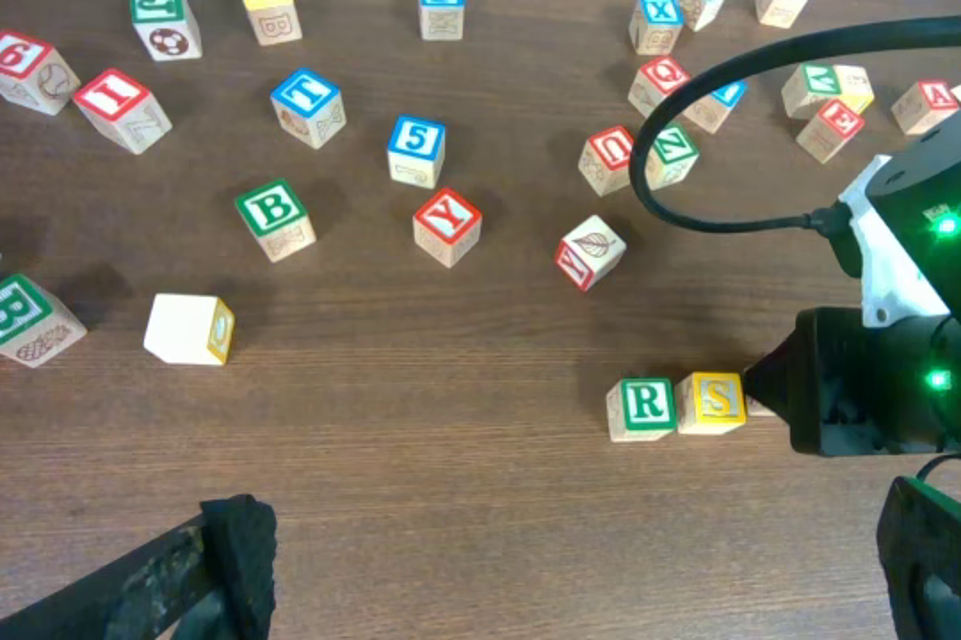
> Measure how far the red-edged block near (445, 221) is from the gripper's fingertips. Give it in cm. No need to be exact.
Roughly 27 cm.
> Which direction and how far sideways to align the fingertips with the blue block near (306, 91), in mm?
Left by 158 mm.
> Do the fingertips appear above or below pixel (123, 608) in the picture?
Above.
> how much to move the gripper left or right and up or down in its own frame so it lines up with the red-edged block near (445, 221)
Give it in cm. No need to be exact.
Left by 7 cm, then down by 3 cm.
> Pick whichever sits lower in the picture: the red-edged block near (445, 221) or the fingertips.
The fingertips.
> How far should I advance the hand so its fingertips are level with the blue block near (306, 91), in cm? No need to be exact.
Roughly 32 cm.
